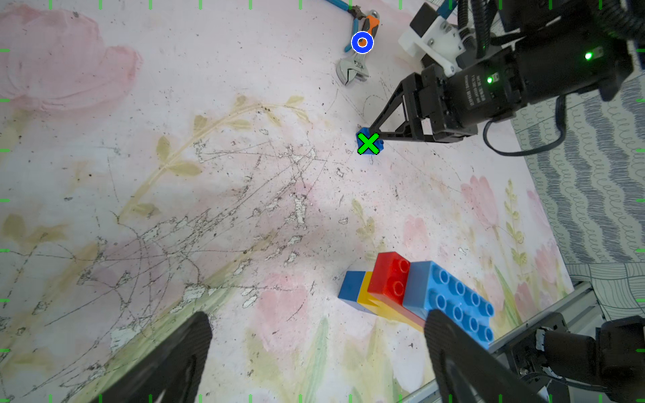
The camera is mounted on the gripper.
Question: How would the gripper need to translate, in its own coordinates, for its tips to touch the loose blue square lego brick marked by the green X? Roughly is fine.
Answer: 3 inches to the right, 0 inches up, 10 inches forward

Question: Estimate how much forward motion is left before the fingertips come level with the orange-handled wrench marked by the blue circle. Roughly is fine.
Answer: 16 inches

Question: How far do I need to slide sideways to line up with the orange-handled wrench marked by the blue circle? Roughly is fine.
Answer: 3 inches to the right

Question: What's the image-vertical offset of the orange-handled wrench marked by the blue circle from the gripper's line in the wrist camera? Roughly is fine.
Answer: 5 inches up

